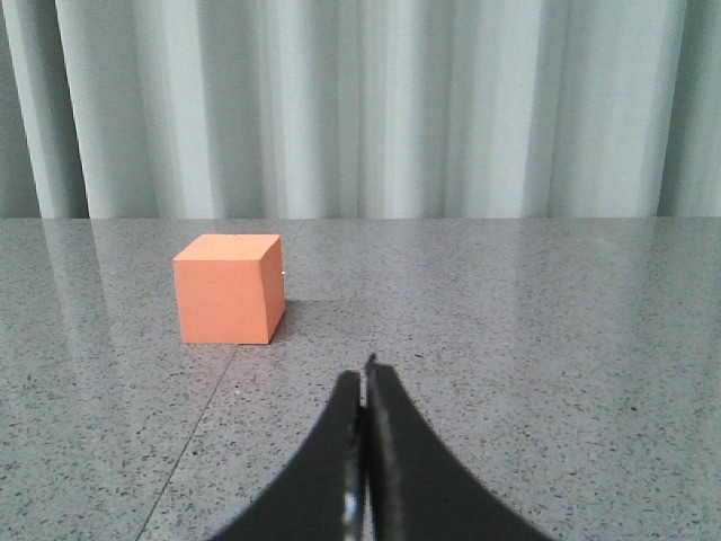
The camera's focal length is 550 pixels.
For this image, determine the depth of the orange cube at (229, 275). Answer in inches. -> 14.6 inches
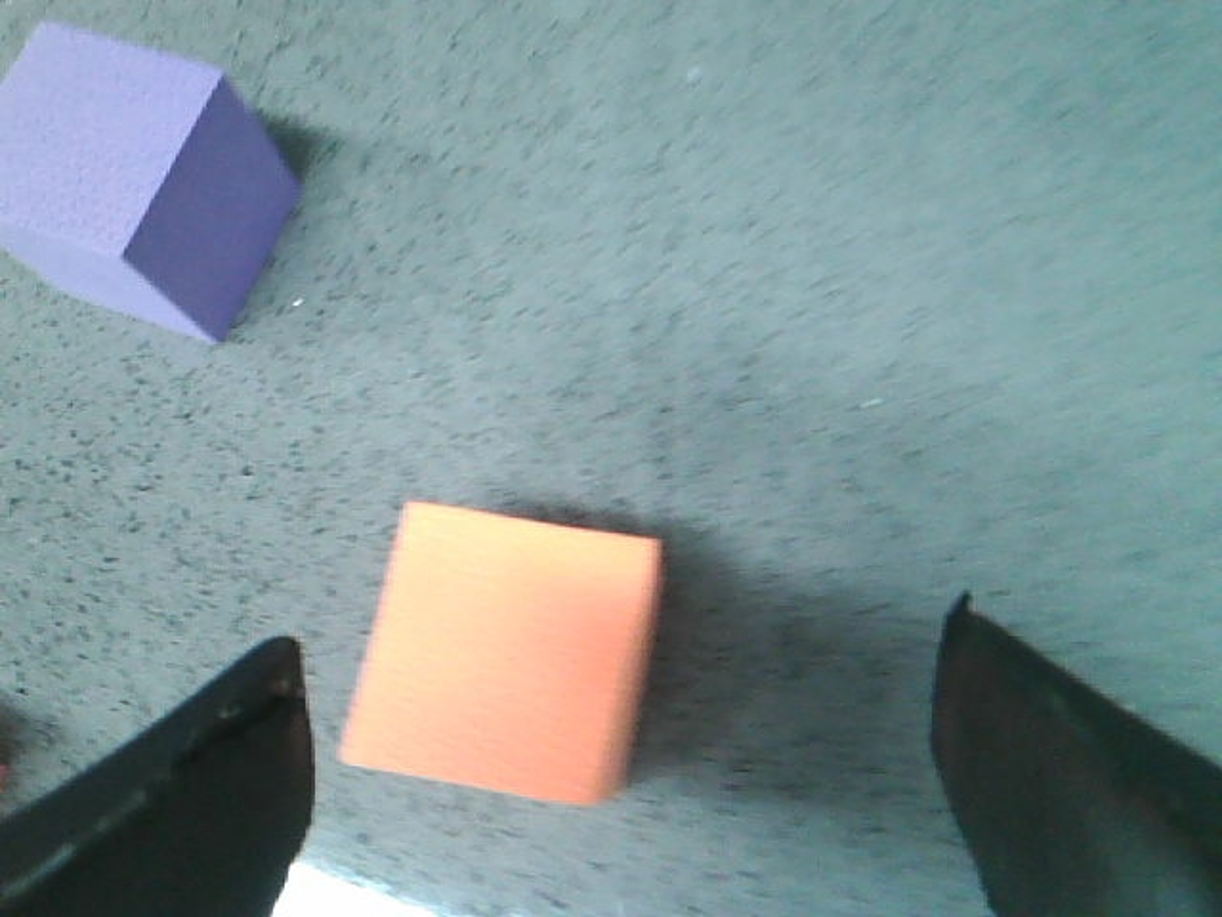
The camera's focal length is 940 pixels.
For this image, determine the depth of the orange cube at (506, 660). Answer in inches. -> 8.1 inches
